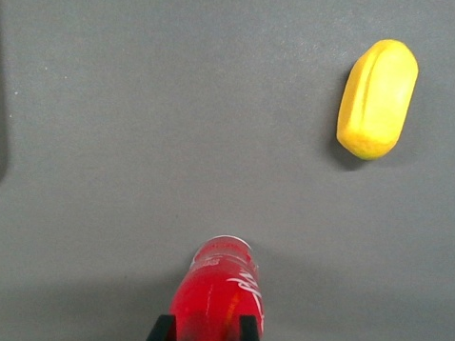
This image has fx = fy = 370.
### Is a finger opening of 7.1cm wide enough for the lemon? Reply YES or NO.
YES

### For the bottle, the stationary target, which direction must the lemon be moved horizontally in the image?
Left

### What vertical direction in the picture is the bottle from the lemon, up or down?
Down

